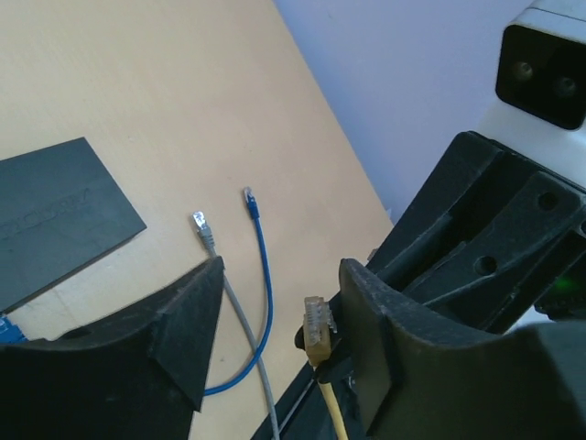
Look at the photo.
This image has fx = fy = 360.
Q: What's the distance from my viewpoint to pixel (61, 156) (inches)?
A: 11.9
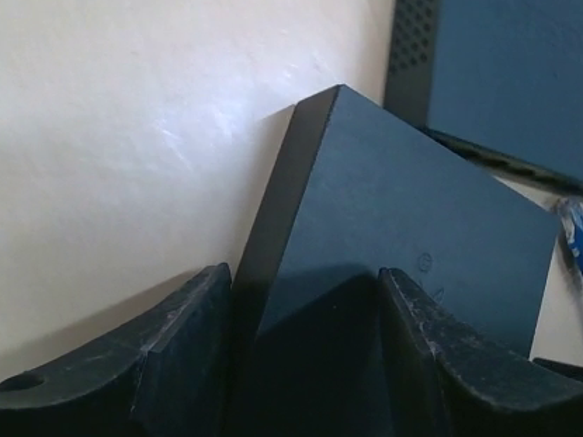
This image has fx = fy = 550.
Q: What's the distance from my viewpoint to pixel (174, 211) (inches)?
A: 5.9
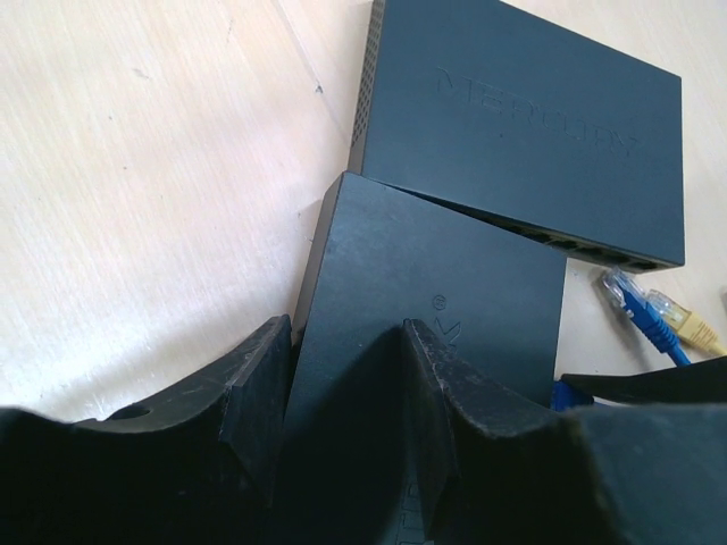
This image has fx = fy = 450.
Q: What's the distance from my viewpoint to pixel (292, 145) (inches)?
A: 6.9
